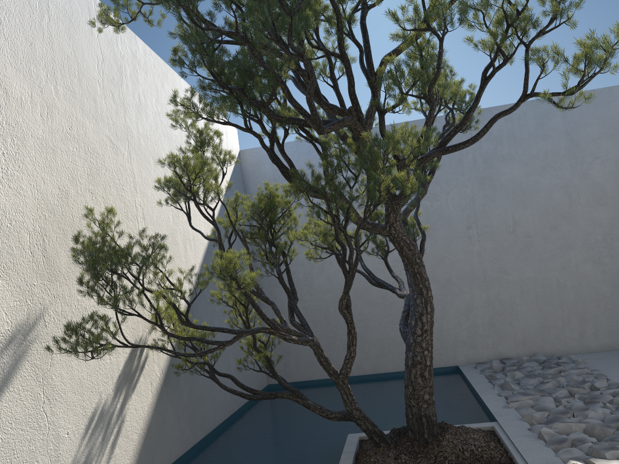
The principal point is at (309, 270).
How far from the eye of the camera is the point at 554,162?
572 cm

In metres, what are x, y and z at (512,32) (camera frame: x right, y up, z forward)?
(0.83, 0.97, 2.18)

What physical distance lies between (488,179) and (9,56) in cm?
473

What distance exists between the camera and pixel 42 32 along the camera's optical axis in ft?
8.97

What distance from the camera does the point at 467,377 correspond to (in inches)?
202

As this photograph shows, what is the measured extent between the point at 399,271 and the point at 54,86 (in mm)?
4061

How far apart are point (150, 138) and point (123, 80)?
0.44 metres

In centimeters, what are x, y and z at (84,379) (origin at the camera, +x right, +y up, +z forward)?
(-114, -55, 270)

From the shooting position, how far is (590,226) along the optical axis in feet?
18.5

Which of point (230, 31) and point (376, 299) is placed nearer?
point (230, 31)

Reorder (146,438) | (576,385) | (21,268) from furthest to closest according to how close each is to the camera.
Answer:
1. (576,385)
2. (146,438)
3. (21,268)

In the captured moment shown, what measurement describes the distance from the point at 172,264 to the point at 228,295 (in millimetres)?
733

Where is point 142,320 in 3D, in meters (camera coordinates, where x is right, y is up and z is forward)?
(-1.06, -0.32, 3.39)

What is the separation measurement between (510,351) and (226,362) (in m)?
3.05

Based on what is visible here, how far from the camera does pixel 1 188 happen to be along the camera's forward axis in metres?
2.29

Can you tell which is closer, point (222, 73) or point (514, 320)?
point (222, 73)

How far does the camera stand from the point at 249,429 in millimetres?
4379

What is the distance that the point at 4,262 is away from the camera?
225 centimetres

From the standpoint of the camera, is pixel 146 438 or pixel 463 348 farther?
pixel 463 348

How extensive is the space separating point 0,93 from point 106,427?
1707 mm

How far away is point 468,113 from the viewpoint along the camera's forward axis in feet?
7.69

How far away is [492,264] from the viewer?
19.0ft

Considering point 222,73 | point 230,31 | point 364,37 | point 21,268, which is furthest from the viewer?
point 364,37
